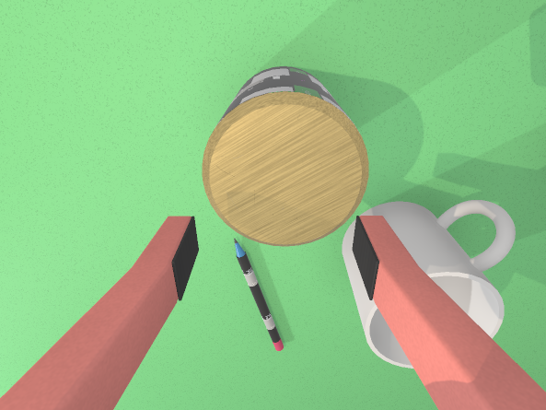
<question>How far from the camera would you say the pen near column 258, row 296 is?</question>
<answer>0.31 metres</answer>
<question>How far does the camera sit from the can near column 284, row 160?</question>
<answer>0.14 metres</answer>
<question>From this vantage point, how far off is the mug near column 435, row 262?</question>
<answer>0.20 metres</answer>
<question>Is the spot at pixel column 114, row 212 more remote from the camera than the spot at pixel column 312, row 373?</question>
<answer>Nope</answer>
